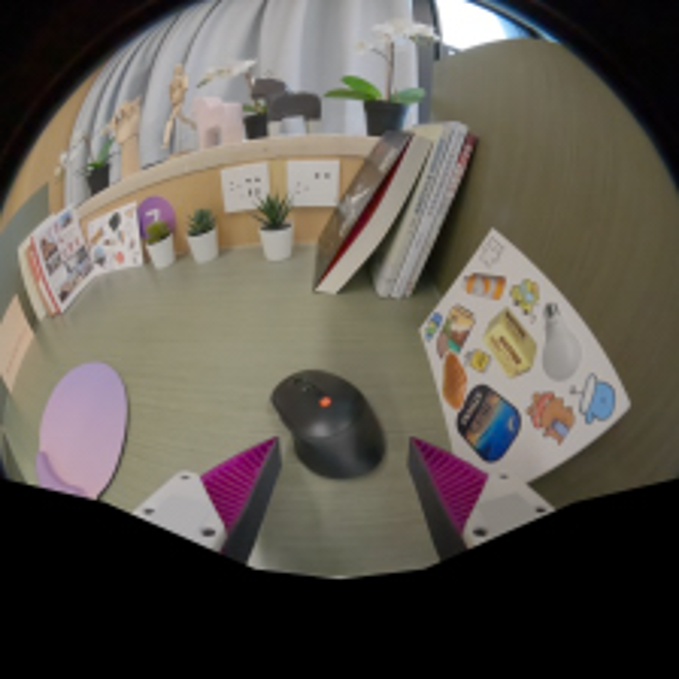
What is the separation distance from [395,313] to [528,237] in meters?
0.199

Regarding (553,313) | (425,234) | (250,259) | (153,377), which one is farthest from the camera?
(250,259)

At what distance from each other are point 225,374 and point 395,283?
240 mm

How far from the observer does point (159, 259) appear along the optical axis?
416 millimetres

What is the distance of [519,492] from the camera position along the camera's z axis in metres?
0.072

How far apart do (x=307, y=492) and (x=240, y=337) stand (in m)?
0.192

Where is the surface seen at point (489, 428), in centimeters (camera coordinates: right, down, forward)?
(11.7, 7.1, 17.5)

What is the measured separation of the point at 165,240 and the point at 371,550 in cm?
55.8

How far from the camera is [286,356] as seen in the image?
281 millimetres

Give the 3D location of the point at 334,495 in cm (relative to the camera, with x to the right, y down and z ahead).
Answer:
(-0.4, 12.1, 17.9)

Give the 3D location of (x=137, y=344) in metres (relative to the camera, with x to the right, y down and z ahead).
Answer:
(-0.276, 0.007, 0.283)

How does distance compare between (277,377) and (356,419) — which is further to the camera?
(277,377)

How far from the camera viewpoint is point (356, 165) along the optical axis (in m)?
0.382

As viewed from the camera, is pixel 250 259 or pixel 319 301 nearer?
pixel 319 301

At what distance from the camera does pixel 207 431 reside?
0.210 meters

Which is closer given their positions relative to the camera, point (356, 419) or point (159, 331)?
point (356, 419)

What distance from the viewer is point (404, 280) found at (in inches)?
13.38

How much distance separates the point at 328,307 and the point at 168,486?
0.945ft

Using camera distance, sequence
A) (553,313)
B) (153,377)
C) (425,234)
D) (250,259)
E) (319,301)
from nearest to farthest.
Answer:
(553,313)
(153,377)
(425,234)
(319,301)
(250,259)

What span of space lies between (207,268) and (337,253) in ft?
0.844

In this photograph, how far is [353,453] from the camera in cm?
18.1

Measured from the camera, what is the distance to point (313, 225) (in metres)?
0.464

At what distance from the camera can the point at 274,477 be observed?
0.428 ft
